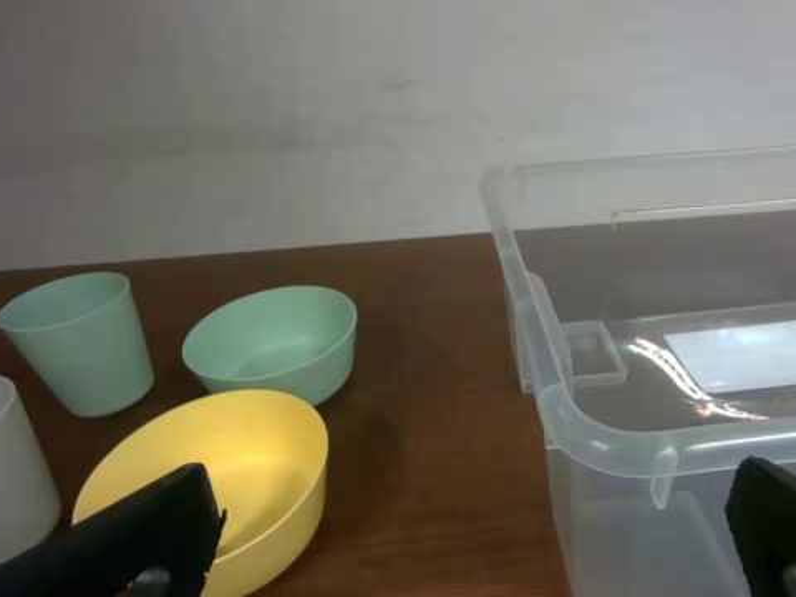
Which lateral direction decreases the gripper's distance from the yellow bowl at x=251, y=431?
Left
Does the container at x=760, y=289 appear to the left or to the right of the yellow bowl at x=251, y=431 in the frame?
Right
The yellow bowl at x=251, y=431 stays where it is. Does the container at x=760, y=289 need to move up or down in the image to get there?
Down
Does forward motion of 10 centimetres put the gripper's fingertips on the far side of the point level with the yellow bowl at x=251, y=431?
No
